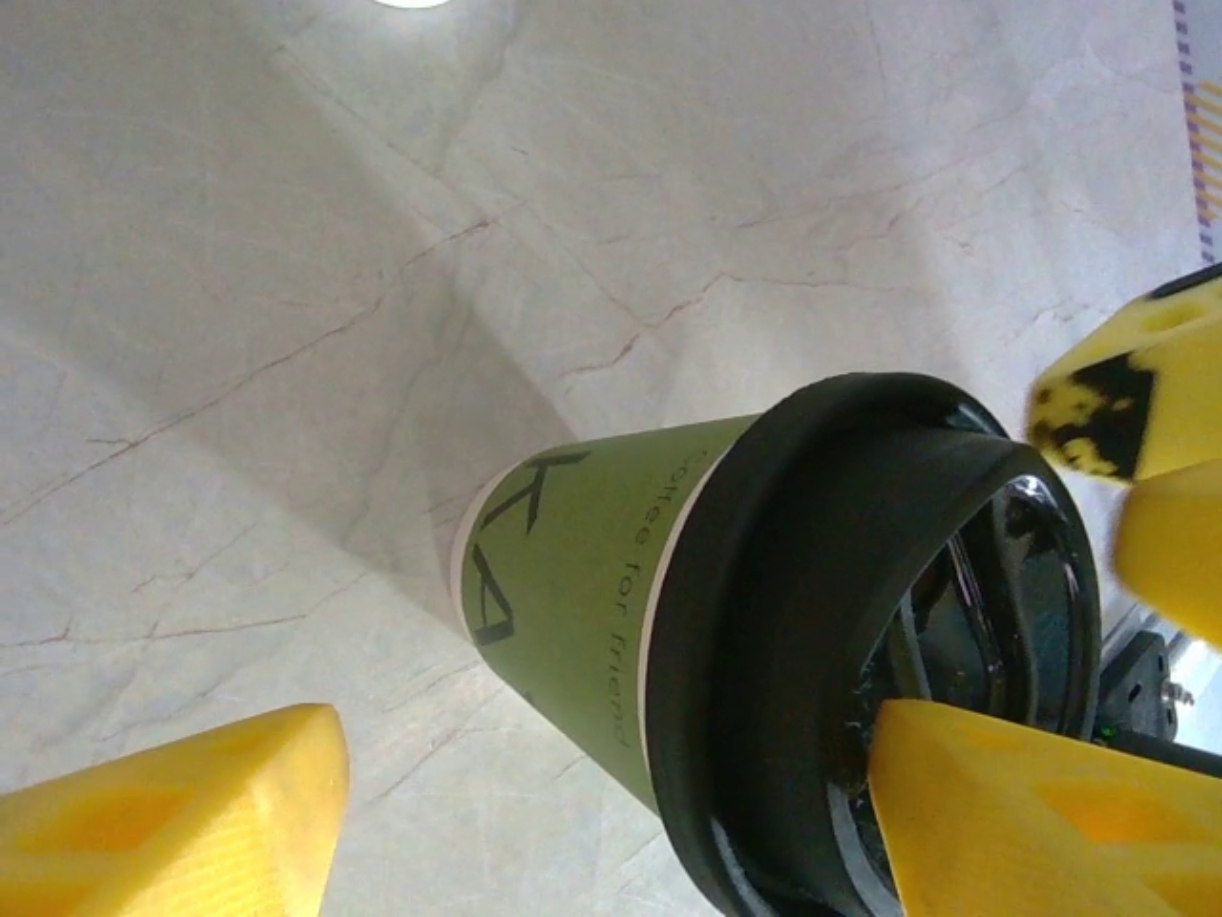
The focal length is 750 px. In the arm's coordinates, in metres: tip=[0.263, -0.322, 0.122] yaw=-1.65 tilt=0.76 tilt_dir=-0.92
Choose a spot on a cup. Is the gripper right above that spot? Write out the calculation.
Cup: pixel (573, 593)
Going straight down, the gripper lands at: (352, 622)
Offset right in the image: about 0.013 m
Offset up in the image: about 0.014 m
Image right, in the arm's axes = (cos(yaw), sin(yaw)) = (cos(-1.65), sin(-1.65)) = (-0.079, -0.997)
Image up, in the arm's axes = (-sin(yaw), cos(yaw)) = (0.997, -0.079)
Move = offset right * image right + offset up * image up = 0.013 * (-0.079, -0.997) + 0.014 * (0.997, -0.079) = (0.013, -0.014) m
Goal = tip + move = (0.263, -0.322) + (0.013, -0.014) = (0.276, -0.336) m
Length of the move = sqrt(0.013^2 + (-0.014)^2) = 0.019 m
Lined up (within 0.02 m)? 0.019 < 0.02, so yes
